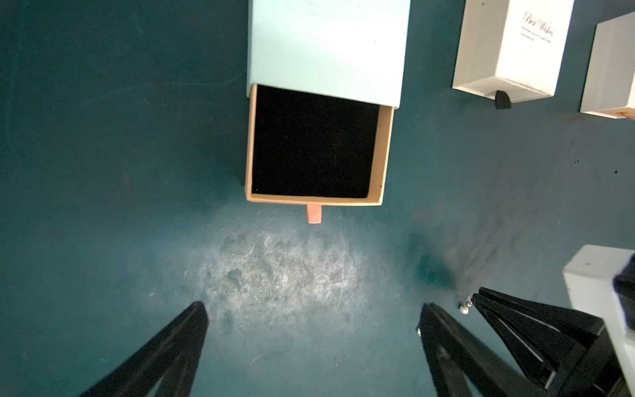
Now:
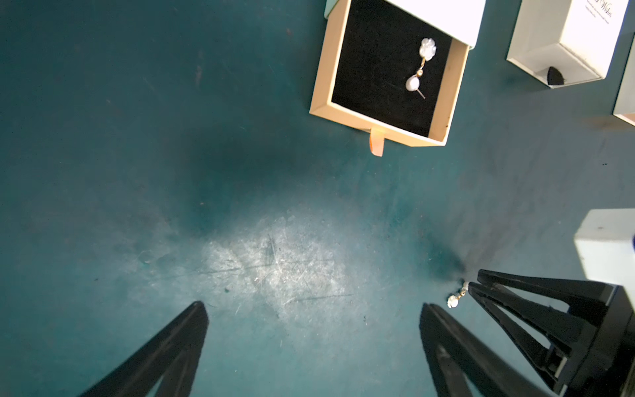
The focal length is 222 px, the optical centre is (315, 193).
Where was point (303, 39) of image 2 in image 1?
[229, 122]
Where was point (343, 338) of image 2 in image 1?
[316, 382]
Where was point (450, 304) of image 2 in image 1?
hidden
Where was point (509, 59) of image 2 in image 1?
[455, 87]
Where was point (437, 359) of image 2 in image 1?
on the gripper
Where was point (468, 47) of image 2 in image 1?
[393, 107]
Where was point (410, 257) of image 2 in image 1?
[375, 295]
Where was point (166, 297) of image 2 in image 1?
hidden
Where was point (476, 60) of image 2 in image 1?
[418, 96]
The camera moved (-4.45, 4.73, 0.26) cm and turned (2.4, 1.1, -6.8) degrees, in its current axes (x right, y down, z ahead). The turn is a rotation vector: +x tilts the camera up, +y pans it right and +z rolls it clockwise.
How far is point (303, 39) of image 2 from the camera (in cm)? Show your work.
In image 1: (229, 122)
Lens distortion: small, but non-square pixels can throw off triangulation
Depth by eye ≈ 13.8 cm
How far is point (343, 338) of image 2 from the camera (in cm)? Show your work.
In image 1: (316, 382)
Lens distortion: small, but non-square pixels can throw off triangulation
Depth by eye ≈ 18.3 cm
